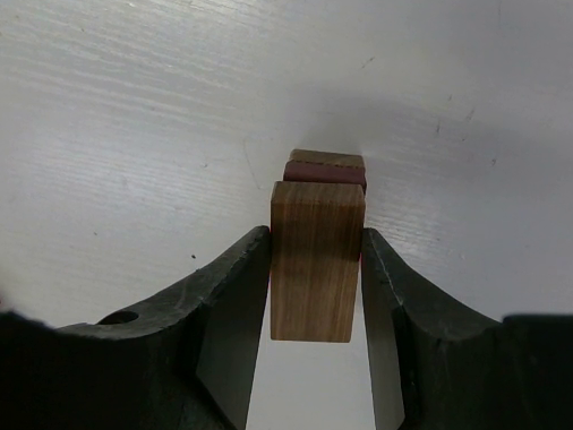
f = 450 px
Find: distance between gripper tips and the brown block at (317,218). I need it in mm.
I'd put it at 16 millimetres.
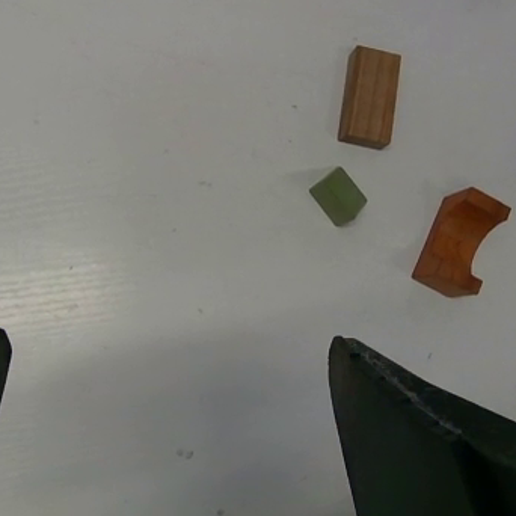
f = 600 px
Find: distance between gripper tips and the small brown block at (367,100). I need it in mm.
I'd put it at 279 millimetres.
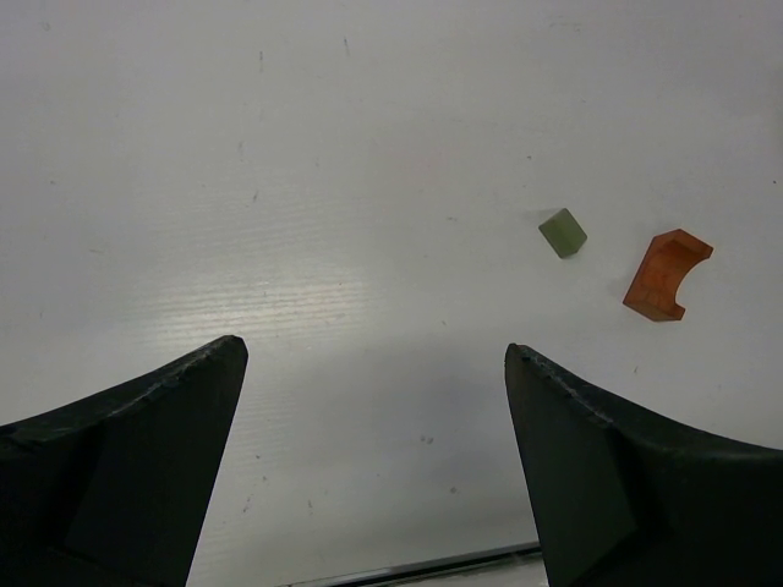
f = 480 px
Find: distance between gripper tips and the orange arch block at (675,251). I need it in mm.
I'd put it at 296 millimetres.
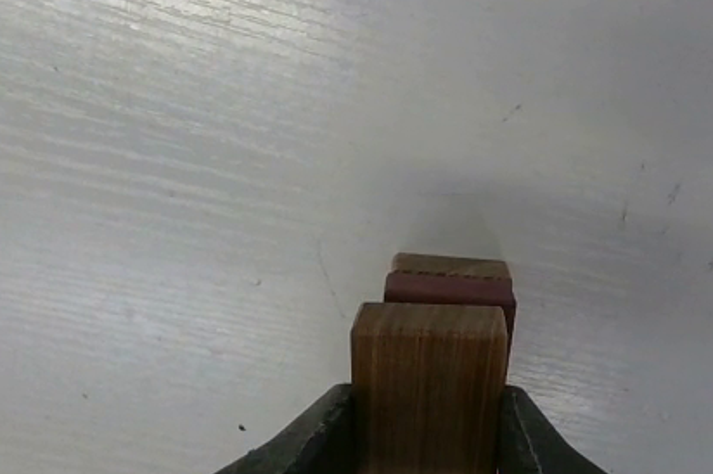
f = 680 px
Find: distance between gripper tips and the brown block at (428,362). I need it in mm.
I'd put it at 16 millimetres.
